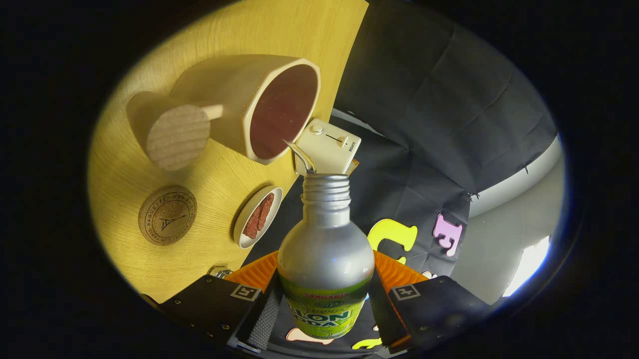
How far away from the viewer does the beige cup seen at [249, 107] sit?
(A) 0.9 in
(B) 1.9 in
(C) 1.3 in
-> B
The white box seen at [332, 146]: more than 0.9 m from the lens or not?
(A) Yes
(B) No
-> B
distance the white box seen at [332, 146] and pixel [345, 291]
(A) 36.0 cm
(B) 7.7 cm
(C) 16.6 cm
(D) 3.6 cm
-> A
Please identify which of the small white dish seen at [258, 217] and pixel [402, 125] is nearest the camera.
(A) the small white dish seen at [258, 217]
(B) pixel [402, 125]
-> A
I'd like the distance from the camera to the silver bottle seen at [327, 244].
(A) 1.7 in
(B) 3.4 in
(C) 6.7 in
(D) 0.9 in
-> B
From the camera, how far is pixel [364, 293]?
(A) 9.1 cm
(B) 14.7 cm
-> A
